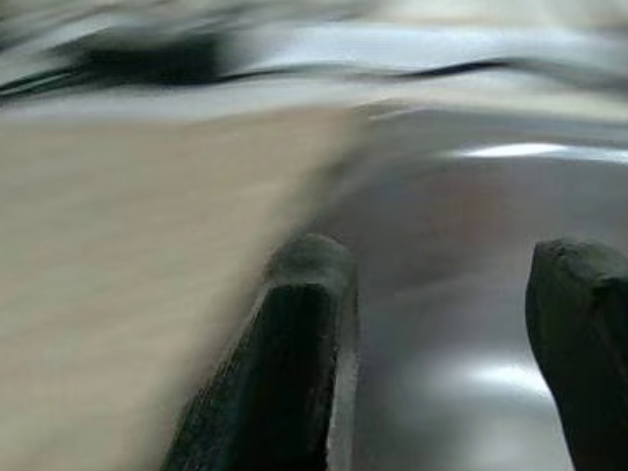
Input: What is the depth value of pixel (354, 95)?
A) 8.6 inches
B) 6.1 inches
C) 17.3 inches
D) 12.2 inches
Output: C)
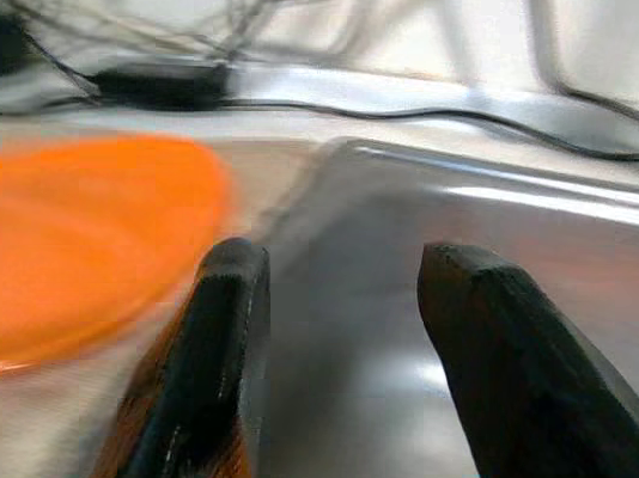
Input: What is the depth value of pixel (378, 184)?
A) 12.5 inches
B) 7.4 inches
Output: A)
